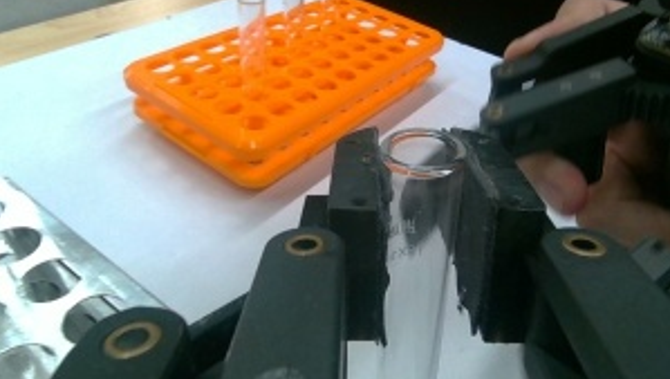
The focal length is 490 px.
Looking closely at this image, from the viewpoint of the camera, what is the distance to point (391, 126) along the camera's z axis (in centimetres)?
39.0

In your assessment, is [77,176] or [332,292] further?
[77,176]

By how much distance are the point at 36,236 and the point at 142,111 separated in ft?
0.569

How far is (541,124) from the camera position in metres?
0.144

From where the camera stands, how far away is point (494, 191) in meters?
0.080

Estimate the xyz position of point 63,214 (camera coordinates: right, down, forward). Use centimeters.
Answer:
(-15.5, 1.4, 28.9)

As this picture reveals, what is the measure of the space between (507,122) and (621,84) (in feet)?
0.119

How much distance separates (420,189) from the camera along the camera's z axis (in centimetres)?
8.4

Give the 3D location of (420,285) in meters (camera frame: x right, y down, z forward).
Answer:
(0.016, 0.018, 0.092)

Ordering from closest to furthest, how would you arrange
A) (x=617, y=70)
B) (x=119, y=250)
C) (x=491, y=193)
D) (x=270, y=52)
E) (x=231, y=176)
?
(x=491, y=193), (x=617, y=70), (x=119, y=250), (x=231, y=176), (x=270, y=52)

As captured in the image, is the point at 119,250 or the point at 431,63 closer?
the point at 119,250

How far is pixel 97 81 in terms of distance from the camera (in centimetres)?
39.7

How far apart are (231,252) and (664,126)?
0.714ft

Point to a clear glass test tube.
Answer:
(417, 232)

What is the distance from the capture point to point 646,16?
149 millimetres

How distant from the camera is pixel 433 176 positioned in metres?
0.083

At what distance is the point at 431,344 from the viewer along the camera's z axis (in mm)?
97

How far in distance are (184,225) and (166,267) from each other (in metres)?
0.032
